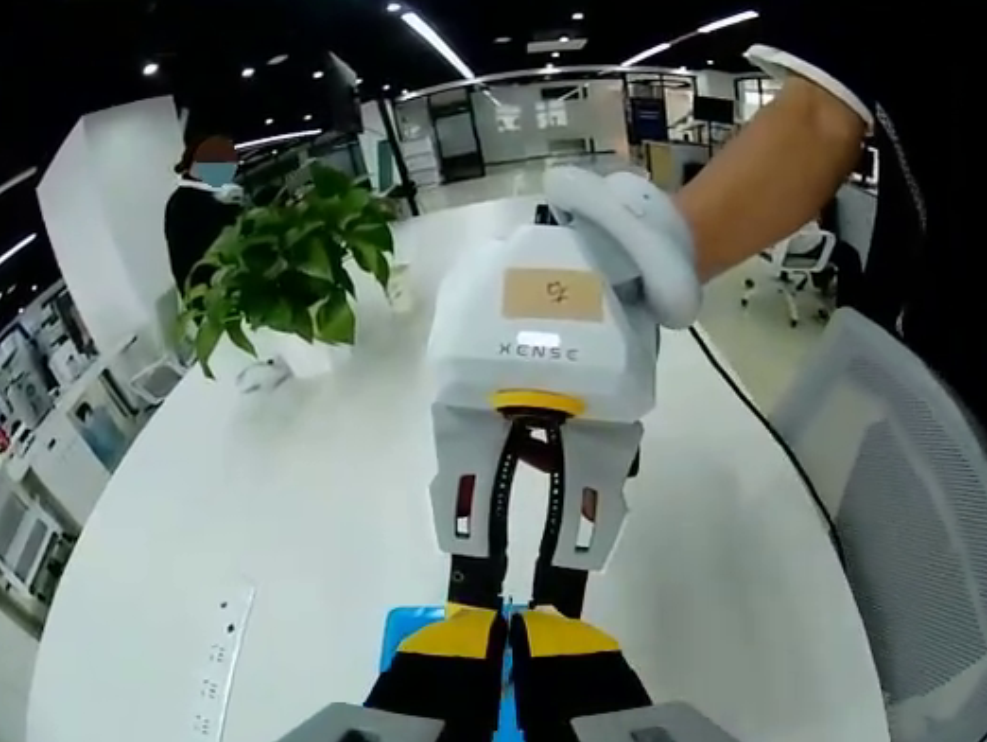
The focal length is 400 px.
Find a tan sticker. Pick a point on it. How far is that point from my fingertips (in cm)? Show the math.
Where the fingertips would meet: pixel (517, 620), depth: about 11.6 cm
Tan sticker: pixel (537, 292), depth: about 9.6 cm
Ahead = object depth - fingertip depth = 9.6 - 11.6 = -2.0 cm
Right of the fingertips: about 0.4 cm
Down from the fingertips: about -9.4 cm
Straight-line distance = sqrt(ahead^2 + right^2 + down^2) = sqrt((-2.0)^2 + 0.4^2 + (-9.4)^2) = 9.6 cm
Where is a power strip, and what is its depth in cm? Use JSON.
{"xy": [225, 610], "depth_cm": 31.9}
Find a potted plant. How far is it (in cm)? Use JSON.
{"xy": [277, 273], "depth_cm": 43.2}
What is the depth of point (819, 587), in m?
0.244
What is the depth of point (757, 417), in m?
0.397
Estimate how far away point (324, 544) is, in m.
0.372
